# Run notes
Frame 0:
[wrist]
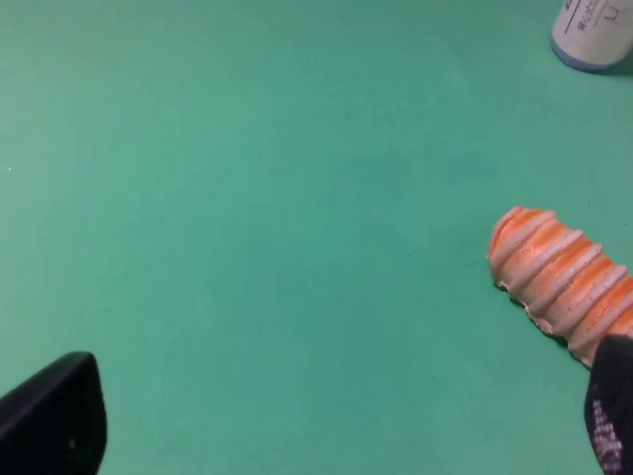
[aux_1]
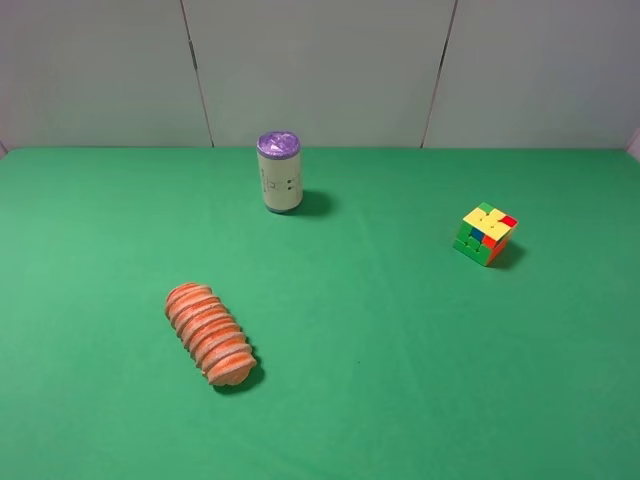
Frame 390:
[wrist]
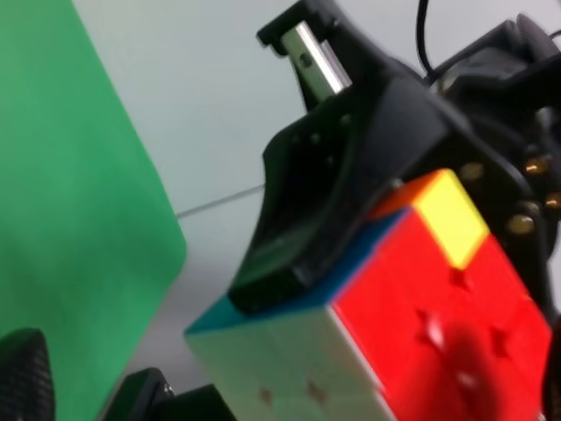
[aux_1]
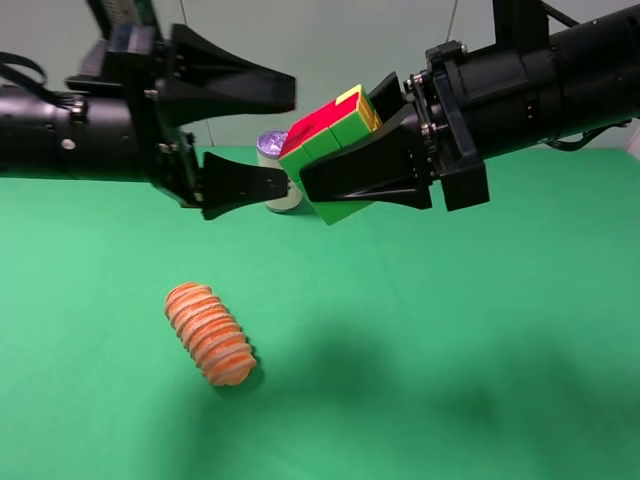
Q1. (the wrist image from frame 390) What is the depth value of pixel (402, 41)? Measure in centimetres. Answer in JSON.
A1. {"estimate_cm": 64.3}

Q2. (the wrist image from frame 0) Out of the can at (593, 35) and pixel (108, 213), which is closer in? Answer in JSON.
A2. {"estimate": "pixel (108, 213)"}

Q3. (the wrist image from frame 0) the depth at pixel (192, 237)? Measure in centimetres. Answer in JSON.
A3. {"estimate_cm": 40.2}

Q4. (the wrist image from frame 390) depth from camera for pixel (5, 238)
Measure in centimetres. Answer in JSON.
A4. {"estimate_cm": 43.6}

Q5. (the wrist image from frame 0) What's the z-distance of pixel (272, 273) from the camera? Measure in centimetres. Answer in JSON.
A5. {"estimate_cm": 39.1}

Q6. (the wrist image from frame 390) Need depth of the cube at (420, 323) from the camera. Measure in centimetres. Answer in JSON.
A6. {"estimate_cm": 13.5}

